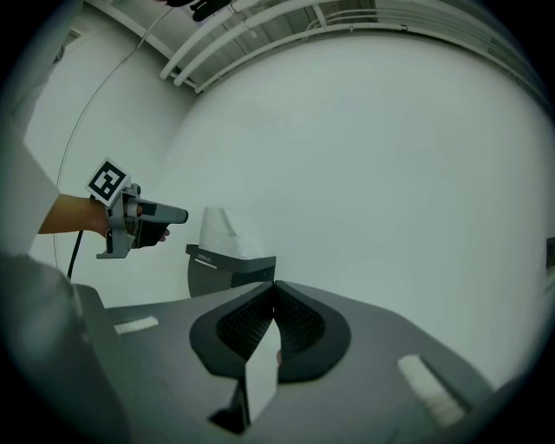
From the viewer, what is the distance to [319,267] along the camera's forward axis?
0.842ft

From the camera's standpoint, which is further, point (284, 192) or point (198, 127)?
point (198, 127)

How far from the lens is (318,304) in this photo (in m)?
0.068

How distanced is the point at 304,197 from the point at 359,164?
14.9 cm

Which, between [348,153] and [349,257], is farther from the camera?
[348,153]

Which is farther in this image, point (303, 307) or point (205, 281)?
point (205, 281)

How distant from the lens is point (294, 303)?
3.06 inches

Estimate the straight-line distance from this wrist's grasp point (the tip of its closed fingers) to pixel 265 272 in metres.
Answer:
0.211

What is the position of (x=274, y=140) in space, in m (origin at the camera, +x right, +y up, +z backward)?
(-0.009, 0.243, -0.370)

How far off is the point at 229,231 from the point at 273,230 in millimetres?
105

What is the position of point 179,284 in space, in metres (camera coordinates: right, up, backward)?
(-0.410, -0.269, -0.438)

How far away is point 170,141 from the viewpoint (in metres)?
1.001

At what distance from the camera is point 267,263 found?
26.8 cm

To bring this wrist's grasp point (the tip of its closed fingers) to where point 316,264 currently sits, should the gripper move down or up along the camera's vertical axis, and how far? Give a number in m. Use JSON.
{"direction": "down", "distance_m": 0.042}

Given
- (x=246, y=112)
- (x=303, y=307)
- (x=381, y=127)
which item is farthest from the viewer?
(x=246, y=112)

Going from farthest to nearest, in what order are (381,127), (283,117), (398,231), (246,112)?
(246,112)
(283,117)
(381,127)
(398,231)

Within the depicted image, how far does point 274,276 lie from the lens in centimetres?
29.4

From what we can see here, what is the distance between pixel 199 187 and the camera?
0.489 metres

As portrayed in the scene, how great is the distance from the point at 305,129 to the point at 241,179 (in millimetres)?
243

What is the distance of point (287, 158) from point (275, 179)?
7.0cm

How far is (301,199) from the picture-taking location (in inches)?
11.80

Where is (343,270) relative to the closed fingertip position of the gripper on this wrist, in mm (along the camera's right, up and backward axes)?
(139, -49, -128)

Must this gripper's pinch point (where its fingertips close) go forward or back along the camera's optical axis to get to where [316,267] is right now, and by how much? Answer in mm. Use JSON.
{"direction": "forward", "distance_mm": 152}

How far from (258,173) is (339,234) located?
271mm

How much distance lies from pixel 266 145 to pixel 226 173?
0.169 m

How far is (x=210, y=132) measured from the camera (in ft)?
1.922

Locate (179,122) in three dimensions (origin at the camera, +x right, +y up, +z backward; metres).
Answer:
(-1.087, 1.072, -1.045)
